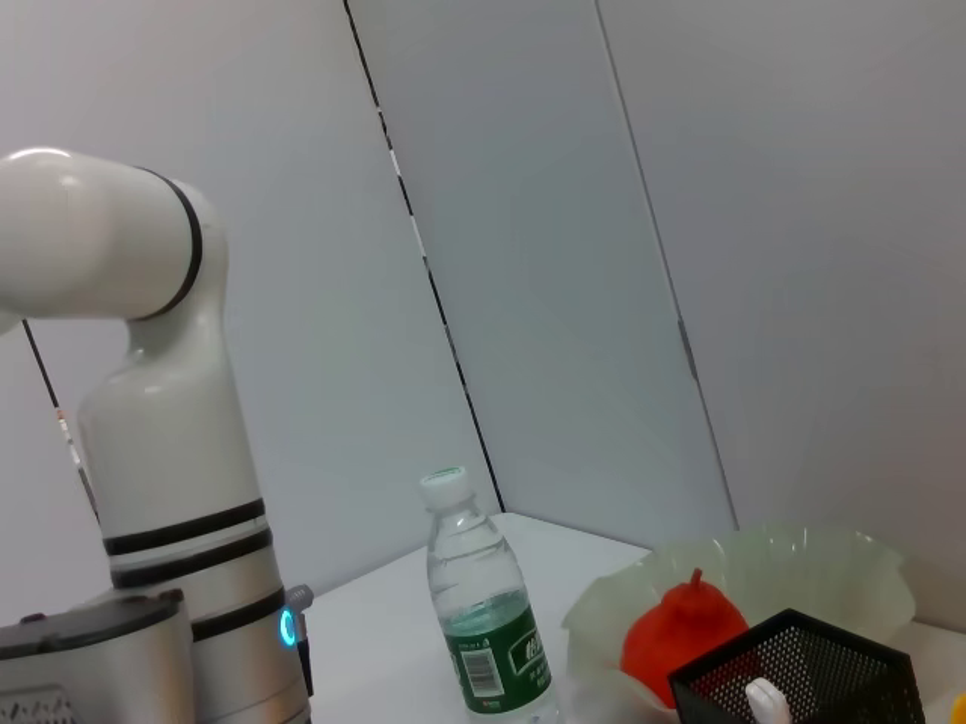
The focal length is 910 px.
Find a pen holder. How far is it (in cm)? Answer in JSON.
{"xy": [793, 681], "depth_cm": 42.5}
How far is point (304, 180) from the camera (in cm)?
97.4
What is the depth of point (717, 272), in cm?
64.3
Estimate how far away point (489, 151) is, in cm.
84.9
